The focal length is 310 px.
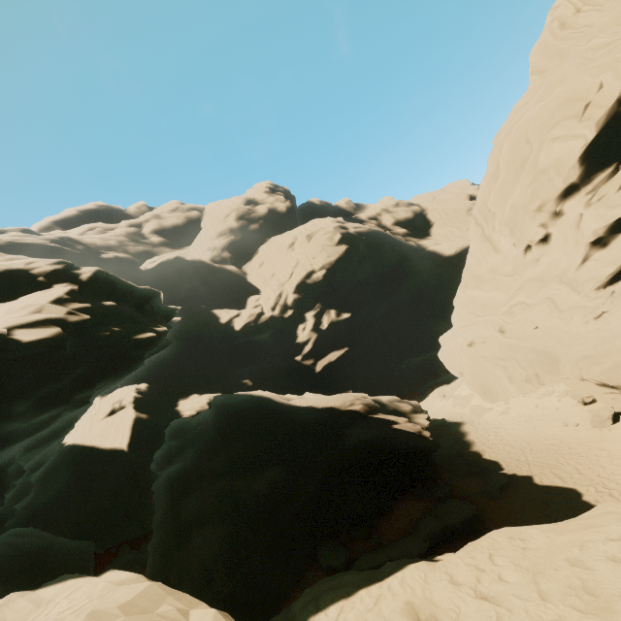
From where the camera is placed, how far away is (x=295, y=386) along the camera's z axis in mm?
49750

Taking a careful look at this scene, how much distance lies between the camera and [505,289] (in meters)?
28.8

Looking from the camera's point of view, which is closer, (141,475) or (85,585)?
(85,585)

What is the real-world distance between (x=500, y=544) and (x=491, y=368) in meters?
23.1

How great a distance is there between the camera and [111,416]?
37531mm

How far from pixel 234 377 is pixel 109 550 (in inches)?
936

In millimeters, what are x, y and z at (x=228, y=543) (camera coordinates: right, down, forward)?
(-3957, 11262, 14984)

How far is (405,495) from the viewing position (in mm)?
16953

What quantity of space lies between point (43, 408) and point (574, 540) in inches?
548

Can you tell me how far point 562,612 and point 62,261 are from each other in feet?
66.4

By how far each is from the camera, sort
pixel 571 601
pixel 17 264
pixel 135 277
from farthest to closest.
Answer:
1. pixel 135 277
2. pixel 17 264
3. pixel 571 601

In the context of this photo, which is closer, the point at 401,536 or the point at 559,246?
the point at 401,536

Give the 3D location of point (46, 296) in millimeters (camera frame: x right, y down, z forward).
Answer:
(-10472, -557, 12297)

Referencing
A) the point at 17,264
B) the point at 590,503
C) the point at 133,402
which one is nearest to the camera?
the point at 590,503

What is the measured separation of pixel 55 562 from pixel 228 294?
160ft

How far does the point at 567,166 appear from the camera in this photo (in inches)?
826

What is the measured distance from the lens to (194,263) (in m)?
65.2

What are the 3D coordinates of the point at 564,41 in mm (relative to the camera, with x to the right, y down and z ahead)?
(23303, -24728, 28516)

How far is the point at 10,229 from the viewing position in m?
61.4

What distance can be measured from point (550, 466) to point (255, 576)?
16.0 m

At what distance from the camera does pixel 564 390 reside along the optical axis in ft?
69.7

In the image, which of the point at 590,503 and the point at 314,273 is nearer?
the point at 590,503

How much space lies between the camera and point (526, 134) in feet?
79.1
